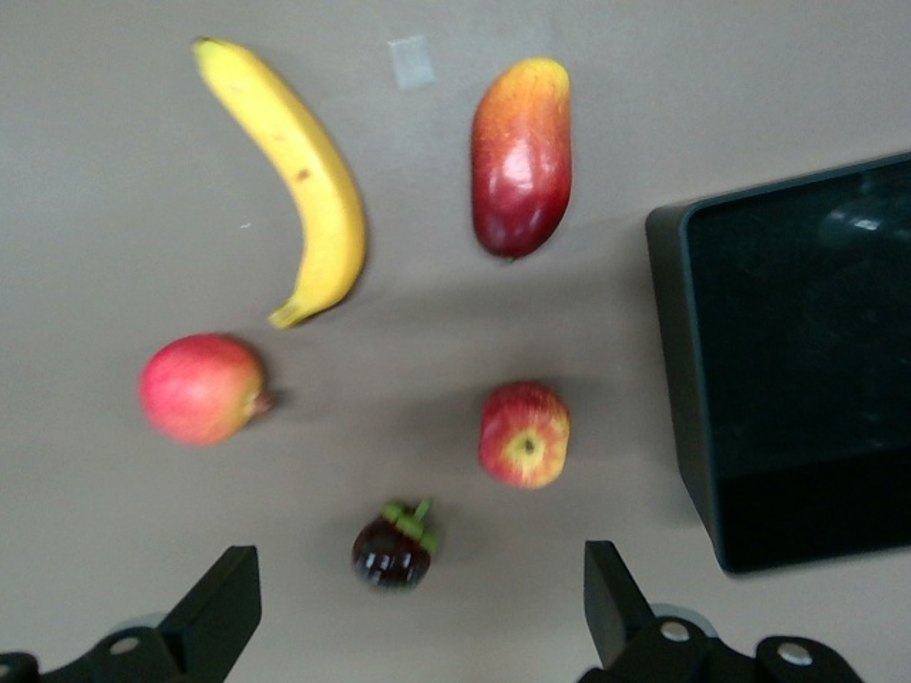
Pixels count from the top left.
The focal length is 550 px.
Q: Using depth, how far is the box at pixel (681, 370) from the banana at pixel (293, 178)?
A: 0.278 metres
Q: Between the mangosteen at pixel (392, 549) and the banana at pixel (293, 178), what's closest to the camera?
A: The banana
Q: Can I get the width of the apple at pixel (523, 434)?
A: 0.060 metres
Q: Q: distance between the apple at pixel (523, 434) and the mangosteen at pixel (392, 549)?
A: 0.138 metres
Q: How far off is the apple at pixel (523, 434) from whoever took this picture?
A: 0.370 metres
Q: Looking at this photo, what's the depth of the box at pixel (681, 370)?
A: 0.356 metres
